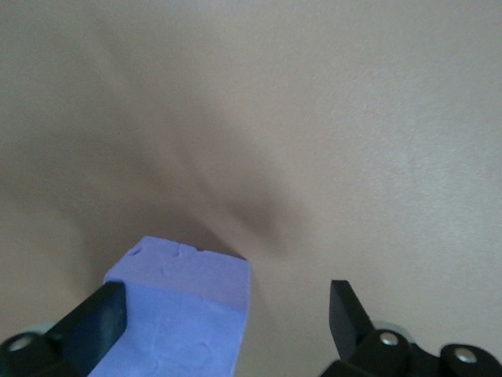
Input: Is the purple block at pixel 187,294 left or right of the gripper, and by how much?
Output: Roughly 0.016 m left for the purple block at pixel 187,294.
